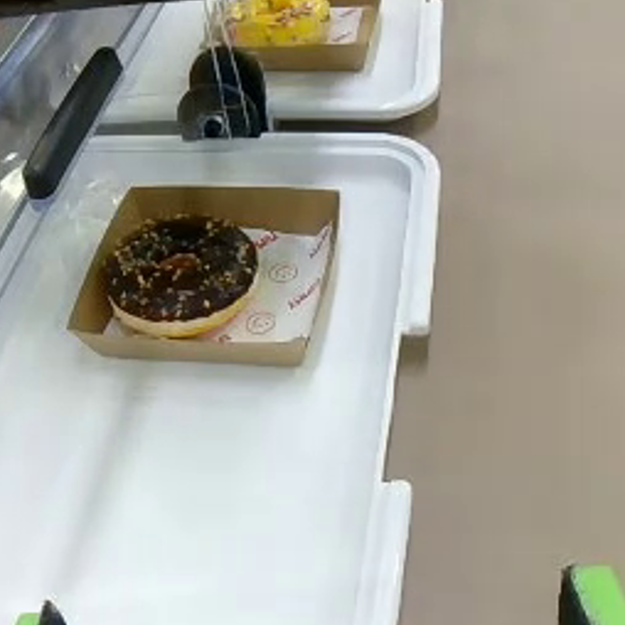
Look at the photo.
grip width for the chocolate donut - 9.1 cm
